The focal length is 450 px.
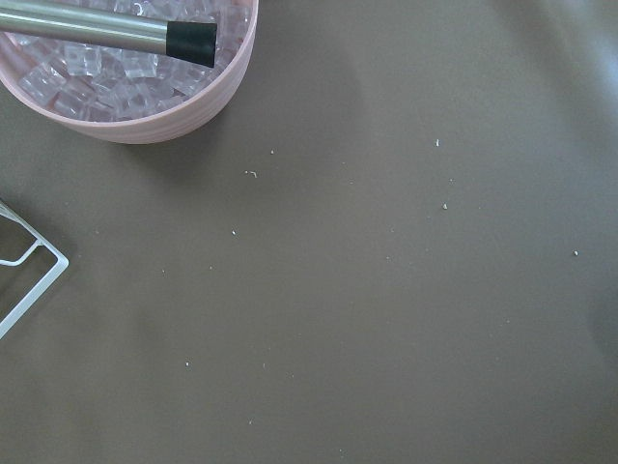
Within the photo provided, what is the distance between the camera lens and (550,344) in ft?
1.168

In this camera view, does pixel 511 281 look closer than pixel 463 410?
No

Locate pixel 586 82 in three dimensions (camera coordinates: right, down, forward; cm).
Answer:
(25.8, -14.1, 41.6)

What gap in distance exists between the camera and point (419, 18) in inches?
17.04

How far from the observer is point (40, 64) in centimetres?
33.8

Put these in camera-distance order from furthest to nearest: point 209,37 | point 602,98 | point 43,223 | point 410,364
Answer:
point 602,98 > point 43,223 > point 410,364 > point 209,37

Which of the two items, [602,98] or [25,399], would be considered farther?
[602,98]

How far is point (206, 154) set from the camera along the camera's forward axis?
396 millimetres

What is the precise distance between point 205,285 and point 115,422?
12.2 cm

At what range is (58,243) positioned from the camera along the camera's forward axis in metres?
0.376

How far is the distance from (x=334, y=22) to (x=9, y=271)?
36.3cm

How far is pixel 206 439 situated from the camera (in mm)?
338

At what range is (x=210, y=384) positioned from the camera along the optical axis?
0.348m

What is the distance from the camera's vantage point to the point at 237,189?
0.388 metres

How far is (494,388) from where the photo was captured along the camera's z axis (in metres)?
0.348

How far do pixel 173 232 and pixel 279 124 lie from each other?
0.134 meters

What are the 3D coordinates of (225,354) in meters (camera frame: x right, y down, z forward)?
(-0.066, 0.094, 0.354)

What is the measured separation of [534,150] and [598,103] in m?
0.080

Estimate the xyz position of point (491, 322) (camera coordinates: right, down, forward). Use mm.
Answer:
(146, 70, 360)

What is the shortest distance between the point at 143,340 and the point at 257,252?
4.46 inches

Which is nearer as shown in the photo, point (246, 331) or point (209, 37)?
point (209, 37)

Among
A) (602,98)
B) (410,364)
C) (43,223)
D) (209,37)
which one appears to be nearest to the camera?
(209,37)

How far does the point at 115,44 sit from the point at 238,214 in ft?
0.510
